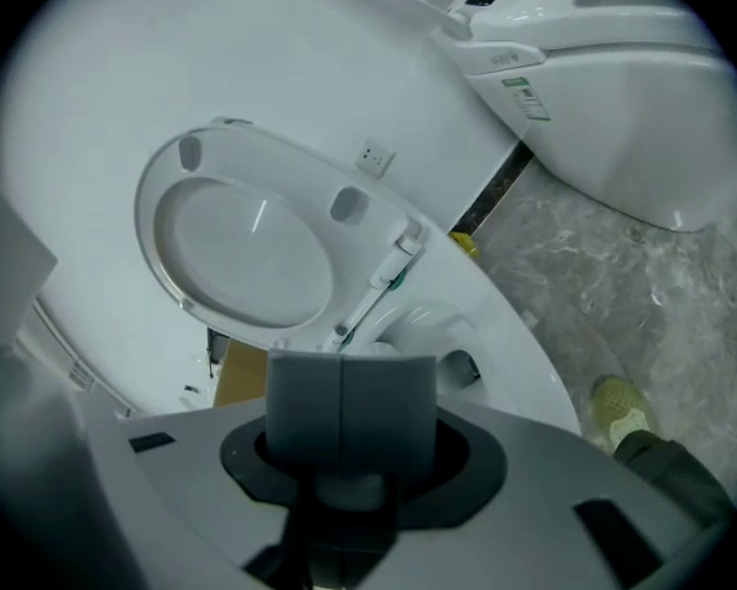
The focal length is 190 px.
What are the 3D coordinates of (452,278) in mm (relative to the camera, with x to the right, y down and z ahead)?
(99, -19, 212)

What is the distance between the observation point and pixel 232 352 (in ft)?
1.52

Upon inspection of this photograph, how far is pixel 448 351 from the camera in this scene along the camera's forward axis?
36.3 centimetres

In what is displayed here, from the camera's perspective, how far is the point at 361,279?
0.28 metres

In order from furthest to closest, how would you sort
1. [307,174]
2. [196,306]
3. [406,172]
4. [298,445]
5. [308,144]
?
[406,172], [308,144], [196,306], [307,174], [298,445]

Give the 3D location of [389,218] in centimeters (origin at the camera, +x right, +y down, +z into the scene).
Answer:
(2.4, -9.1, 21.4)

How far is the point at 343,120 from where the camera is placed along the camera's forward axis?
359 millimetres

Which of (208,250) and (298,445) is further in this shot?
(208,250)

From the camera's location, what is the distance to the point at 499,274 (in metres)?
0.51

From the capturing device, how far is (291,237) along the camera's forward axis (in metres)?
0.23

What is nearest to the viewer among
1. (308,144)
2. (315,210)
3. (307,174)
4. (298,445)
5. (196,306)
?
(298,445)

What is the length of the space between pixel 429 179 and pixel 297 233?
46.0 cm

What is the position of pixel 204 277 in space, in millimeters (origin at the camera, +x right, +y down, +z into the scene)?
(-280, -30, 263)

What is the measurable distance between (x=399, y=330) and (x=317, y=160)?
0.29m

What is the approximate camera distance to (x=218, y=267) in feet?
0.83

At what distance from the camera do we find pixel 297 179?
0.17 meters

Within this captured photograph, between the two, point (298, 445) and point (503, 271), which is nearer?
point (298, 445)

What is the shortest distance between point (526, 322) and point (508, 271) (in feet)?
0.53

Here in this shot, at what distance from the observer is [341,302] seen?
12.26 inches

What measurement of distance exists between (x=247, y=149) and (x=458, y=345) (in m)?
0.44

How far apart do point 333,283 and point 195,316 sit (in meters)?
0.30

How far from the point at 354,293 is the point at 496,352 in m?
0.22

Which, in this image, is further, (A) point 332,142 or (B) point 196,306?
(A) point 332,142
